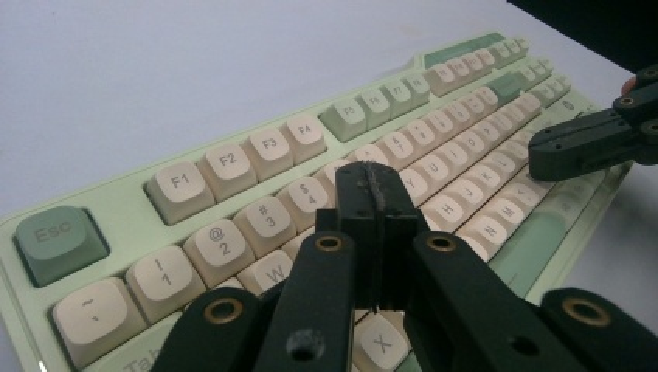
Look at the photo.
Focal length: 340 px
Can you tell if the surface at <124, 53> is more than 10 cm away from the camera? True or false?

true

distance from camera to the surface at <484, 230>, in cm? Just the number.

14.9

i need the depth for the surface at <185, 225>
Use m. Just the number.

0.118

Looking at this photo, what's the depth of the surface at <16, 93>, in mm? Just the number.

172

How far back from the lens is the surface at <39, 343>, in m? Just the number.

0.089

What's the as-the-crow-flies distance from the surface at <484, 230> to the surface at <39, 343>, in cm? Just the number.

15.9

